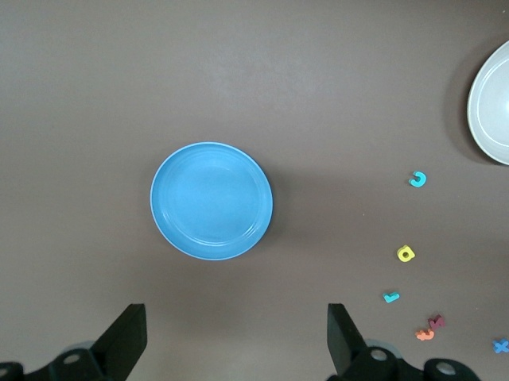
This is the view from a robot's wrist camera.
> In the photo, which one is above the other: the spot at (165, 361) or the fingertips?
the fingertips
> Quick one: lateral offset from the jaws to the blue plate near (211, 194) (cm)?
6.7 left
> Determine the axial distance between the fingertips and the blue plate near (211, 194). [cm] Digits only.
35.3
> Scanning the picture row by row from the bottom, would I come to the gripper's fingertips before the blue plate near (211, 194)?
yes
